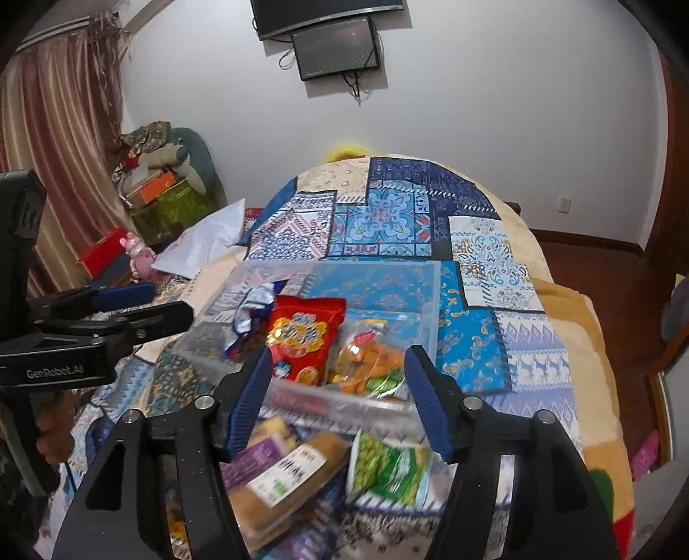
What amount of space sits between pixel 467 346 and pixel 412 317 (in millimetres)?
75

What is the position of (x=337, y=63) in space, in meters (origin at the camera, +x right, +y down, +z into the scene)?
(0.004, -1.000, 0.891)

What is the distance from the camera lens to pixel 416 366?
102mm

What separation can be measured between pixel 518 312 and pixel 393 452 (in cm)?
22.4

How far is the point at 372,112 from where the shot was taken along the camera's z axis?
3.591 ft

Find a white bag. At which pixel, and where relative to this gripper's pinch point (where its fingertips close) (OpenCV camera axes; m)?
(207, 241), offset (-0.477, -0.200, 0.762)

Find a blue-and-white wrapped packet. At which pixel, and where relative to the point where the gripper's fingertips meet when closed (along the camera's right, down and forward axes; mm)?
[254, 308], offset (-93, -11, 159)

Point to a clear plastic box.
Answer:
(431,297)

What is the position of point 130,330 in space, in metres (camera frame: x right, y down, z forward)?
(-0.102, 0.022, 0.101)

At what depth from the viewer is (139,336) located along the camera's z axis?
4.17 inches

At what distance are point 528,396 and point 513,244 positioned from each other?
309mm

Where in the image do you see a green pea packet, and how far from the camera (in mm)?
(387, 465), 166 mm

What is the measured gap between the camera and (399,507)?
14.7cm

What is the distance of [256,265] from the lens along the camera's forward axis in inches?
13.72

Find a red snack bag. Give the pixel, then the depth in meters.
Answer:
(301, 336), 0.253 meters

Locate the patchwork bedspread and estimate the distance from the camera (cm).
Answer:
(378,215), 50.1 cm

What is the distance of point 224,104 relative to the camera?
1.19 meters

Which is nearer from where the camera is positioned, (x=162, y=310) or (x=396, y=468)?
(x=162, y=310)

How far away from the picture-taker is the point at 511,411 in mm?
182

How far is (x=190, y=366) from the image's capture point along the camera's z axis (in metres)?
0.31

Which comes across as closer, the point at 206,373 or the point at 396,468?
the point at 396,468

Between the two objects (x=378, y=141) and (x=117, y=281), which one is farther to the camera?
(x=378, y=141)

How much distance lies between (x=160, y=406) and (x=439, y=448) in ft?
1.13
